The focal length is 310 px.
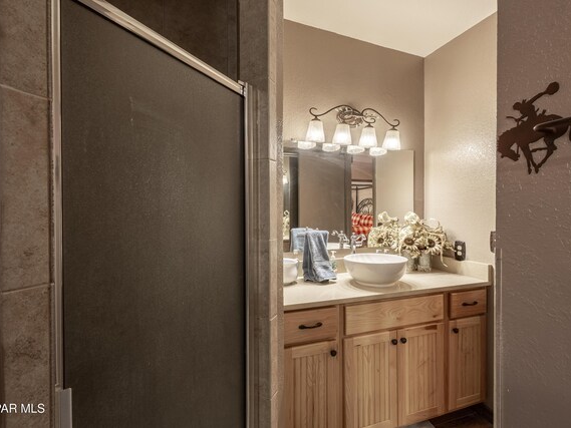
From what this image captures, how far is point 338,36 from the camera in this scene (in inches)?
87.6

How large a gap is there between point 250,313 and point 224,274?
0.20 m

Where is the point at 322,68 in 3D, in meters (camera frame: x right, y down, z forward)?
(0.27, -1.03, 2.20)

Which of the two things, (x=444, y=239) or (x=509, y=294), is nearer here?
(x=509, y=294)

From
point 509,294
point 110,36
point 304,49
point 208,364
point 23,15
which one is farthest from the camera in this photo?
point 304,49

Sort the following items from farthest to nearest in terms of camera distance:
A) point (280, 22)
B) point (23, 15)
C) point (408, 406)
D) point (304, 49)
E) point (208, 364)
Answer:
point (304, 49) → point (408, 406) → point (280, 22) → point (208, 364) → point (23, 15)

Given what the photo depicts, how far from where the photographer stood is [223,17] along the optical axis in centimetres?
120

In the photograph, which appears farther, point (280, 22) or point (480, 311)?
point (480, 311)

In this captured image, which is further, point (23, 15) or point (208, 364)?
point (208, 364)

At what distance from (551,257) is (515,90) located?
418mm

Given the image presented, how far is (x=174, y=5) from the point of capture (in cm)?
127

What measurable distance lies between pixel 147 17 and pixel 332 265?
165 cm

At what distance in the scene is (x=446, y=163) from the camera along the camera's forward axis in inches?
90.0

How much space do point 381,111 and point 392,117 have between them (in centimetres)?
11

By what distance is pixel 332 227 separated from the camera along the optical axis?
2263 mm

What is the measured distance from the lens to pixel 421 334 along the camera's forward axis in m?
1.79

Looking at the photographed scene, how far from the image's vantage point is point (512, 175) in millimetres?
765

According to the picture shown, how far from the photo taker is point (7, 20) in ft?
1.57

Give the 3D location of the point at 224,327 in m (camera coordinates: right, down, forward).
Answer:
(-0.20, 0.37, 1.02)

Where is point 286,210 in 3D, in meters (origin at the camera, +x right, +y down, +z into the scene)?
(0.01, -0.02, 2.13)

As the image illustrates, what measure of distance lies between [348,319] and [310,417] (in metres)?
0.51

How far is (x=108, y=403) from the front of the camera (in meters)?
0.67

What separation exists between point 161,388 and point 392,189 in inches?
82.5
